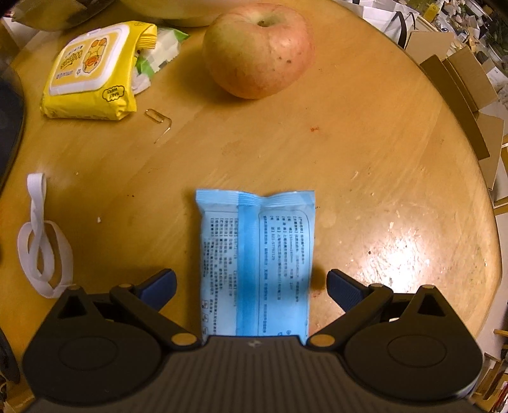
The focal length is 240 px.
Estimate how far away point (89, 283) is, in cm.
14.2
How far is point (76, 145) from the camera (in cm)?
15.8
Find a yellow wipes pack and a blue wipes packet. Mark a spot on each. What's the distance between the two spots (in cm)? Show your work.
Yellow wipes pack: at (90, 78), depth ≈ 12.5 cm
Blue wipes packet: at (256, 241), depth ≈ 13.3 cm
Offset across the image ≈ 17.2 cm
Depth offset = 13.3 - 12.5 = 0.8 cm
Straight-line distance = √(offset across the image² + depth offset²) = √(17.2² + 0.8²) = 17.2 cm
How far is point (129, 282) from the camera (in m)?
0.145
